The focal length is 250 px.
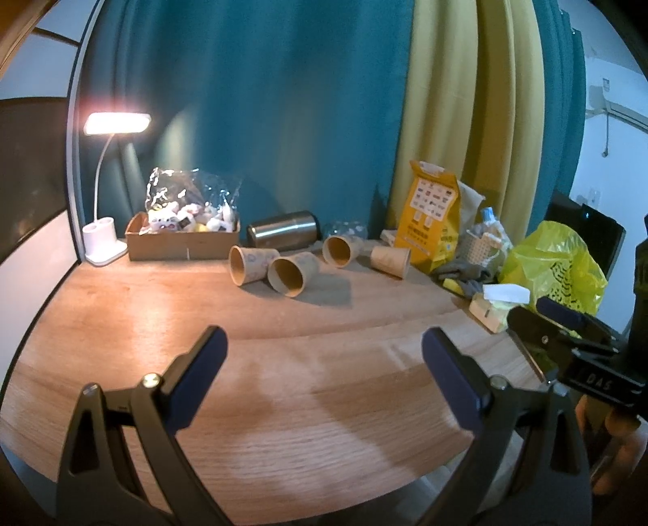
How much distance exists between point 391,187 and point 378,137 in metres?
0.163

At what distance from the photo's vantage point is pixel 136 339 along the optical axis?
0.870 ft

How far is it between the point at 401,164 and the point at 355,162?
0.477 feet

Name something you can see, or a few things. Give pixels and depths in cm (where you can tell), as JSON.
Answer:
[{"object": "lit desk lamp", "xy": [105, 239]}, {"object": "orange bag", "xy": [433, 218], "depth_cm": 54.3}, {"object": "wooden table", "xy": [161, 323], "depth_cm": 30.6}, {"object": "steel tumbler", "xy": [283, 232], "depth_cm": 54.2}]

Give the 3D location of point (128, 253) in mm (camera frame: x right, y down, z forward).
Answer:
(-446, -23, 442)

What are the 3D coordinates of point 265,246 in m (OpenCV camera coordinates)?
(-0.124, -0.036, 0.520)

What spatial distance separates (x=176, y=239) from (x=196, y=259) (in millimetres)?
63

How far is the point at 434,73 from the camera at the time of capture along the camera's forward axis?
1.656 feet

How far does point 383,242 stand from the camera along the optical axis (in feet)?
2.391

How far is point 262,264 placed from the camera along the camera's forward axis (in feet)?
1.415

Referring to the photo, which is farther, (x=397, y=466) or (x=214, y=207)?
(x=214, y=207)

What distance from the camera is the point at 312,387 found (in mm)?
274

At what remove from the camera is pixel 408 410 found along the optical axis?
0.837 ft

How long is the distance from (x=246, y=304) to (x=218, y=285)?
2.88 inches

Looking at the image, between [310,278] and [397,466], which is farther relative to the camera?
[310,278]

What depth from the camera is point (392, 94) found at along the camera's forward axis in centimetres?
54.1

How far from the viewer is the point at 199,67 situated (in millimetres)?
361

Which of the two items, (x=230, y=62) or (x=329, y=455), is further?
(x=230, y=62)
